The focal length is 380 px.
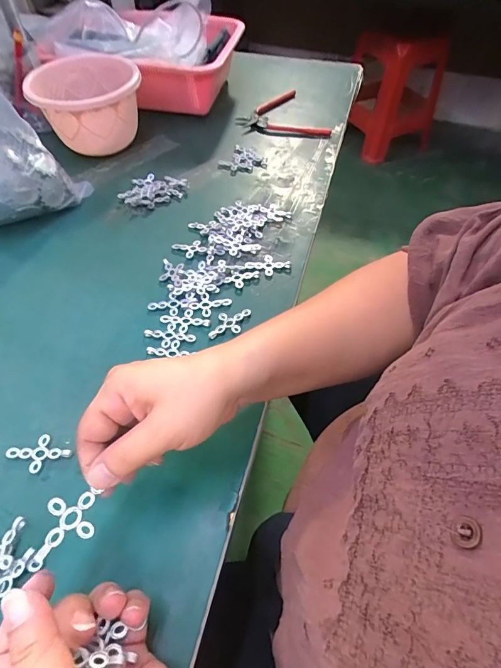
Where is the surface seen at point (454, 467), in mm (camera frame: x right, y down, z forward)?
(94, 61, 175)

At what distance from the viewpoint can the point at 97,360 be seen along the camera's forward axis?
1.156 feet

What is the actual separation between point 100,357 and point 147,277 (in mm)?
106

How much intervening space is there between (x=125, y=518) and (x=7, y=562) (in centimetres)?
7.6

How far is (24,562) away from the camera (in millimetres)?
253

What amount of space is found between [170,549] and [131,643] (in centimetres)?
5.7

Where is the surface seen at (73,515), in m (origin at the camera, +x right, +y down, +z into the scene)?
(-0.100, 0.103, 0.216)

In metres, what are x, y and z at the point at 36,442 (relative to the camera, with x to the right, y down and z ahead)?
(-0.171, 0.087, 0.304)

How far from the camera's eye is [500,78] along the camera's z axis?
1.73m

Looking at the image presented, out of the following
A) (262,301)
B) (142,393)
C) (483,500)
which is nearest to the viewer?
(483,500)

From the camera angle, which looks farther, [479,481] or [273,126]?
[273,126]

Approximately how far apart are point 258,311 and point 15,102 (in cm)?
52.8

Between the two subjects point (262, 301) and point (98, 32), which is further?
point (98, 32)

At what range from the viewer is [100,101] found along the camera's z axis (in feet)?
1.52

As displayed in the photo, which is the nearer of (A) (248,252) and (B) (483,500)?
(B) (483,500)

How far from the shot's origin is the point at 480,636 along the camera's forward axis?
13.7cm

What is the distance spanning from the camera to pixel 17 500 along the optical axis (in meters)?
0.28

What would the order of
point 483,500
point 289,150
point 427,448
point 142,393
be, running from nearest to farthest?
1. point 483,500
2. point 427,448
3. point 142,393
4. point 289,150

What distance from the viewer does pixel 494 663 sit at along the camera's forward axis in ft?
0.43

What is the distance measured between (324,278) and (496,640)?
1.30 meters

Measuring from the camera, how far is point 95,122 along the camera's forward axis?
49.0 centimetres

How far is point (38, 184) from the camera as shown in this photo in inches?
16.99

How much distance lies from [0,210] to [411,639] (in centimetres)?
49.8
